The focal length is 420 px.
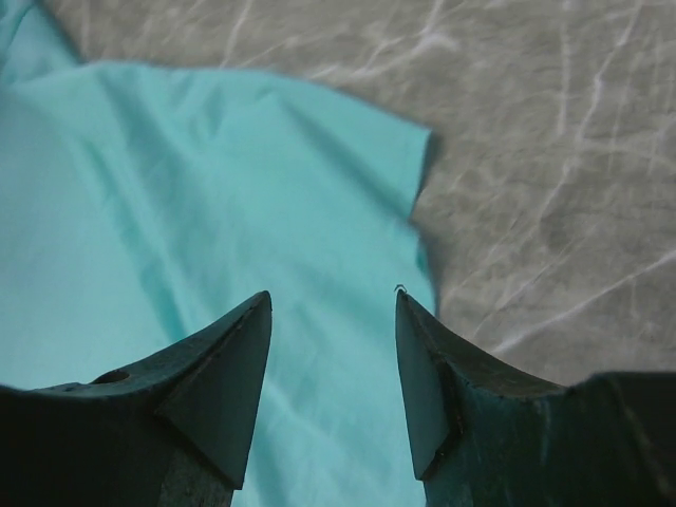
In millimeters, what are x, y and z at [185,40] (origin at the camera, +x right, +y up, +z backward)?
(-114, 149, -290)

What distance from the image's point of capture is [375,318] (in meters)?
0.260

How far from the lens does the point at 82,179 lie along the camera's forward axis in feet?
1.093

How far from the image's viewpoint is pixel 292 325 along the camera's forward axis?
0.926 ft

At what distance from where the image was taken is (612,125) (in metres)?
0.206

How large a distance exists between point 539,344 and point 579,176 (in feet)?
0.304

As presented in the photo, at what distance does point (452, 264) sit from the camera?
0.241m

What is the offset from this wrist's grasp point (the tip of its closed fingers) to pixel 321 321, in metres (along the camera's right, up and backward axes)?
(-0.011, -0.028, -0.125)

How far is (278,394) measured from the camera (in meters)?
0.292

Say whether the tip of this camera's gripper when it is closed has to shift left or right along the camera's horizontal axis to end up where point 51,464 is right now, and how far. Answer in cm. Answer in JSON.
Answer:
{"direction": "left", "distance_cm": 2.7}

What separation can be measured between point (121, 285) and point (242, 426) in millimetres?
270

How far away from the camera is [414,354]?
0.104 meters

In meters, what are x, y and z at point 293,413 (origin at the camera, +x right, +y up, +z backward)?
(-0.037, -0.113, -0.289)

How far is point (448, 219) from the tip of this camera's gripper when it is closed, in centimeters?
11.7

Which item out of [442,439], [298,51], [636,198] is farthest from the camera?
[298,51]

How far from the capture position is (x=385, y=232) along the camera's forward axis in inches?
9.89

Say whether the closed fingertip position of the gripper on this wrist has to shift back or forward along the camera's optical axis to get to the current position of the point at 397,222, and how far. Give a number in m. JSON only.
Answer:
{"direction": "forward", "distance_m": 0.099}

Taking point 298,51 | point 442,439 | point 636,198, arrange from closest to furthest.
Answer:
1. point 442,439
2. point 636,198
3. point 298,51

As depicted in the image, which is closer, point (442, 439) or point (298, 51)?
point (442, 439)

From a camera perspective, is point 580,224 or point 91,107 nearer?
point 580,224

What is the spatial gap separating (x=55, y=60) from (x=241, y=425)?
1.158 ft

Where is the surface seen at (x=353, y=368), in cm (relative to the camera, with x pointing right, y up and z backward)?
(0.5, -7.6, -27.0)

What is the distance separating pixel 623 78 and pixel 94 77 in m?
0.333

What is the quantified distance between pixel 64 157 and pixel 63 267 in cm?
9.3

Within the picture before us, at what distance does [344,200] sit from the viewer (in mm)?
257

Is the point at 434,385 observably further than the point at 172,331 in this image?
No
